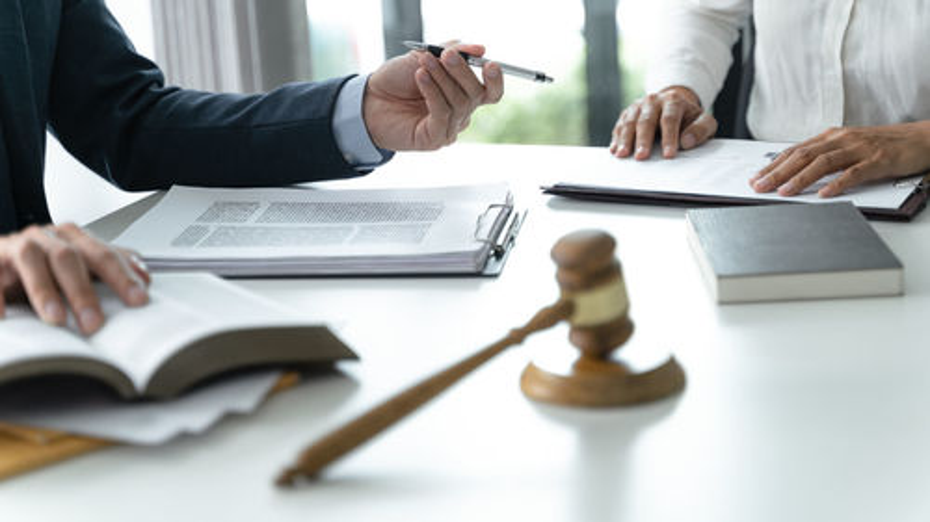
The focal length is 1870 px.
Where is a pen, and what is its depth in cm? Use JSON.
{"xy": [482, 62], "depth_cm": 152.1}
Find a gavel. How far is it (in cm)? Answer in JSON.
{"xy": [555, 387], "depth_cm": 110.1}
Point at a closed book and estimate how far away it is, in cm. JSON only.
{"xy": [791, 253], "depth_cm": 127.6}
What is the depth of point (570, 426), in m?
1.08
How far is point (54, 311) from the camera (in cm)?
113.3
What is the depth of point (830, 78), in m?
1.96
